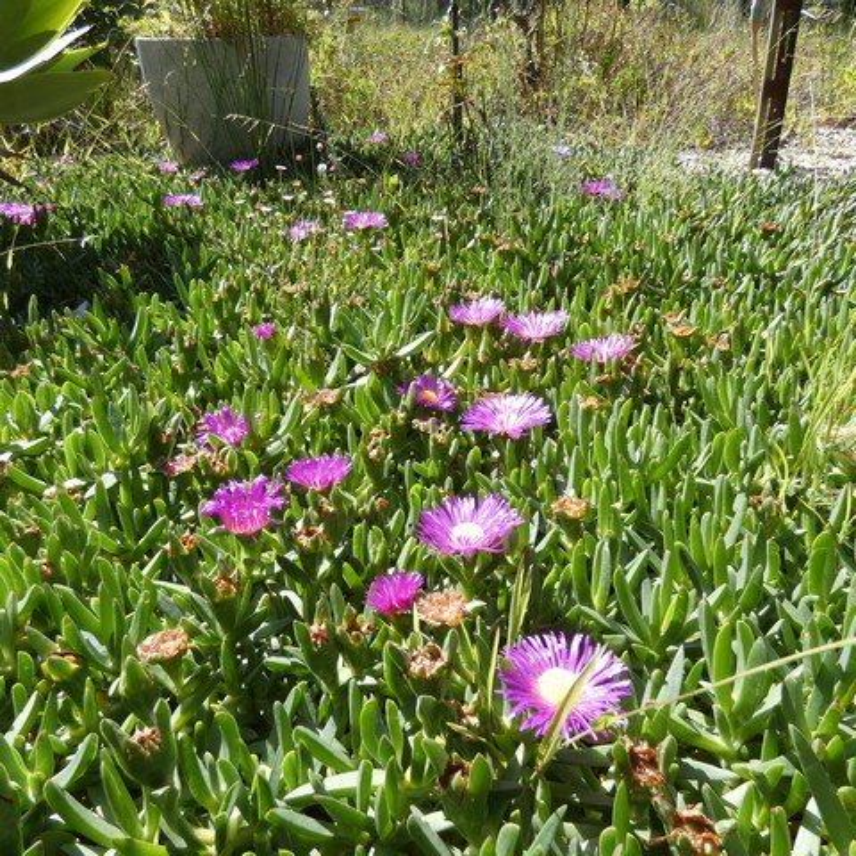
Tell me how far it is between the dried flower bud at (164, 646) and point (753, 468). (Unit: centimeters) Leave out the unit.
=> 35.3
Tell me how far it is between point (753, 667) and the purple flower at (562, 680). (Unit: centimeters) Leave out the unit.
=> 8.3
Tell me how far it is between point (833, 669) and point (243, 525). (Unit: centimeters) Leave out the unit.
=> 27.4
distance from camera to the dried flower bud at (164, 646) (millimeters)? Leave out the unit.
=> 621
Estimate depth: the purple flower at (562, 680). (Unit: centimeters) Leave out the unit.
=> 59.9
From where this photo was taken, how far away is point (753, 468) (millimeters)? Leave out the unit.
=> 801
